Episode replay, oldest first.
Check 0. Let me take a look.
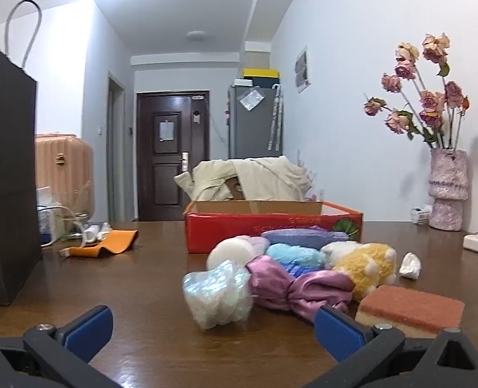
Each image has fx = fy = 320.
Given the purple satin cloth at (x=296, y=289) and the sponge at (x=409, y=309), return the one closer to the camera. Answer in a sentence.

The sponge is closer to the camera.

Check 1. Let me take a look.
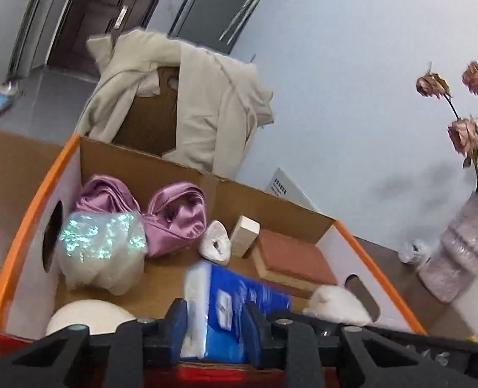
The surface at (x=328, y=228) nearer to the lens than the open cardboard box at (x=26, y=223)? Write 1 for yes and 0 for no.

0

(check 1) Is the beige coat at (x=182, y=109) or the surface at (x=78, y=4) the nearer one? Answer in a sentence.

I'd say the beige coat at (x=182, y=109).

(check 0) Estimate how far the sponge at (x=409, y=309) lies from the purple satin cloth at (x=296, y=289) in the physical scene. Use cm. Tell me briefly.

11 centimeters

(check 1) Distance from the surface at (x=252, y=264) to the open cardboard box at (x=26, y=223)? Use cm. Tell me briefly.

approx 24 centimeters

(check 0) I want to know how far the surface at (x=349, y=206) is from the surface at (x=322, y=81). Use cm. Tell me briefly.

Looks like 93 centimeters.

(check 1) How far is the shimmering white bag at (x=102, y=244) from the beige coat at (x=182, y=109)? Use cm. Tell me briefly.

Roughly 75 centimeters in a straight line.

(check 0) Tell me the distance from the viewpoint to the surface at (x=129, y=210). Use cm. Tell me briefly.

Looks like 446 centimeters.

